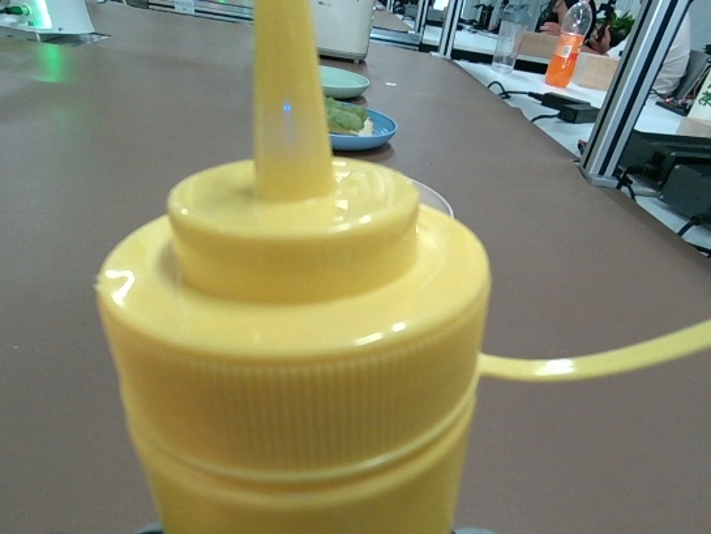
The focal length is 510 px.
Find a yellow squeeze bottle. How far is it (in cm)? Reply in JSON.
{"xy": [294, 319], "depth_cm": 6.3}
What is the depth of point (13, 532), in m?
0.203
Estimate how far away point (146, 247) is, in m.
0.076
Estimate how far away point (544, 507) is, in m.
0.250
